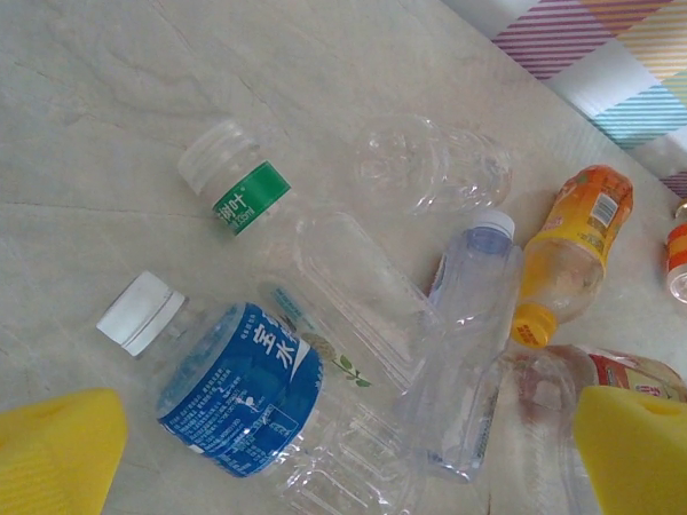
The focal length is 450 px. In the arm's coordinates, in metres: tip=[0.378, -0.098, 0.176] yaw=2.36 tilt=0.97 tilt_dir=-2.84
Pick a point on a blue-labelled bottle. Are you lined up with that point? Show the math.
Blue-labelled bottle: pixel (231, 383)
Spot straight below the gripper: (200, 413)
Error right in the picture ≈ 0.009 m
Error up in the picture ≈ 0.010 m
Picture right, in the arm's axes = (cos(yaw), sin(yaw)) = (cos(2.36), sin(2.36)) = (-0.710, 0.704)
Picture up, in the arm's axes = (-sin(yaw), cos(yaw)) = (-0.704, -0.710)
Move = error right * picture right + error up * picture up = 0.009 * (-0.710, 0.704) + 0.010 * (-0.704, -0.710) = (-0.013, -0.001) m
Target = tip + move = (0.378, -0.098) + (-0.013, -0.001) = (0.365, -0.099) m
Length of the move = sqrt((-0.013)^2 + (-0.001)^2) = 0.013 m
Lined up (within 0.02 m)? 0.013 < 0.02, so yes
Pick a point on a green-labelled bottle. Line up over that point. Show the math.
Green-labelled bottle: pixel (243, 195)
Spot straight below the gripper: (200, 413)
Error right in the picture ≈ 0.013 m
Error up in the picture ≈ 0.099 m
Picture right, in the arm's axes = (cos(yaw), sin(yaw)) = (cos(2.36), sin(2.36)) = (-0.710, 0.704)
Picture up, in the arm's axes = (-sin(yaw), cos(yaw)) = (-0.704, -0.710)
Move = error right * picture right + error up * picture up = 0.013 * (-0.710, 0.704) + 0.099 * (-0.704, -0.710) = (-0.079, -0.061) m
Target = tip + move = (0.378, -0.098) + (-0.079, -0.061) = (0.299, -0.159) m
Length of the move = sqrt((-0.079)^2 + (-0.061)^2) = 0.100 m
Lined up to begin with (within 0.02 m)? 0.100 >= 0.02, so no
